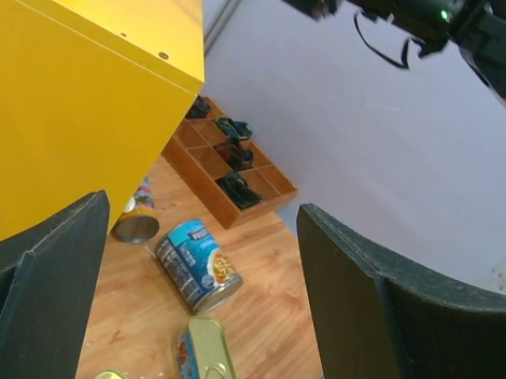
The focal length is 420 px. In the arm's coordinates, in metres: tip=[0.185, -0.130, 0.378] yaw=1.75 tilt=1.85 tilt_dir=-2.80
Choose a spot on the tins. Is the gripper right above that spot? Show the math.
Tins: pixel (208, 372)
Where the gripper would land: (166, 254)
Error right in the image ≈ 0.192 m
Error up in the image ≈ 0.167 m, after correcting for the viewing angle (in raw pixels, the point is below the landing spot)
Image right, in the arm's axes = (cos(yaw), sin(yaw)) = (cos(1.75), sin(1.75)) = (-0.178, 0.984)
Image up, in the arm's axes = (-sin(yaw), cos(yaw)) = (-0.984, -0.178)
Move = error right × image right + error up × image up = 0.192 × (-0.178, 0.984) + 0.167 × (-0.984, -0.178) = (-0.199, 0.159) m
Goal = tip + move = (0.185, -0.130) + (-0.199, 0.159) = (-0.014, 0.029) m
Length of the move = √((-0.199)² + 0.159²) = 0.255 m
Lined up (within 0.02 m)? 0.255 ≥ 0.02, so no
